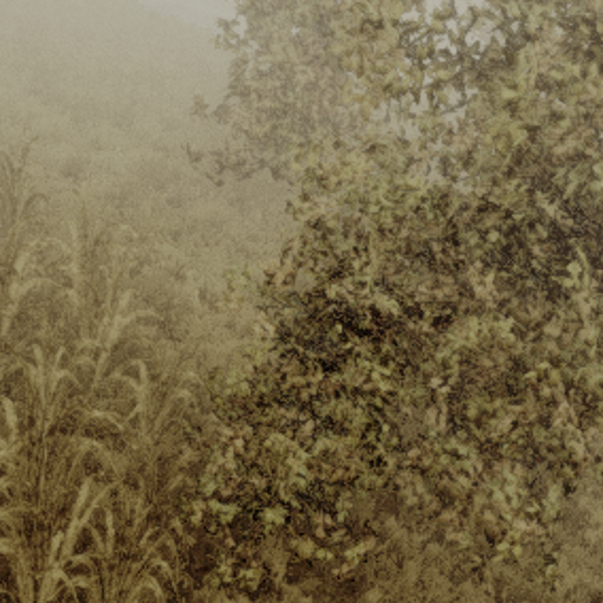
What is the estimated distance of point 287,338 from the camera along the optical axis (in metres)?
4.40

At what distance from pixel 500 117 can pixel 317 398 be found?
2091 millimetres

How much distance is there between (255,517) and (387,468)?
92 cm

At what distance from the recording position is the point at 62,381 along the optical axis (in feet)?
18.2

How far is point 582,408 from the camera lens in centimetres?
488

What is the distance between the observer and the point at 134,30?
17.3 m

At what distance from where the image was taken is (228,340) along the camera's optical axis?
6753mm

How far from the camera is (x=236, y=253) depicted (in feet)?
29.7

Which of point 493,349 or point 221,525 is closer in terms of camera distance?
point 493,349

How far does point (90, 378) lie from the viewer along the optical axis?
6.09 m

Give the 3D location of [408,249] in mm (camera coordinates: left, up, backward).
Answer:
(-744, 405, -4951)

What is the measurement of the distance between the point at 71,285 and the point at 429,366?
371 centimetres

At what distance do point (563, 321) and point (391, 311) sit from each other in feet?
4.64

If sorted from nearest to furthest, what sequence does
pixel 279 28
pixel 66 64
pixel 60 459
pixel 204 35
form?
pixel 60 459 < pixel 279 28 < pixel 66 64 < pixel 204 35

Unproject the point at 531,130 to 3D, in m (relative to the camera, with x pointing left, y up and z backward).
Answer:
(-1.37, 1.06, -4.14)

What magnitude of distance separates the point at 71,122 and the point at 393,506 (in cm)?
810

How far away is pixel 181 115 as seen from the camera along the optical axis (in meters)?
12.6

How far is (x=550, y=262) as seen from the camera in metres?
4.96

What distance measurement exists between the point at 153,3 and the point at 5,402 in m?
22.3

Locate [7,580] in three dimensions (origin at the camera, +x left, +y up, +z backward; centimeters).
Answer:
(204, -188, -476)

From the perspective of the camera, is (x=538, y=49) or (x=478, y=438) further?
(x=478, y=438)

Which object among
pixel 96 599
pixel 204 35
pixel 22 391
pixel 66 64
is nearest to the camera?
pixel 96 599

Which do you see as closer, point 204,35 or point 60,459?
point 60,459
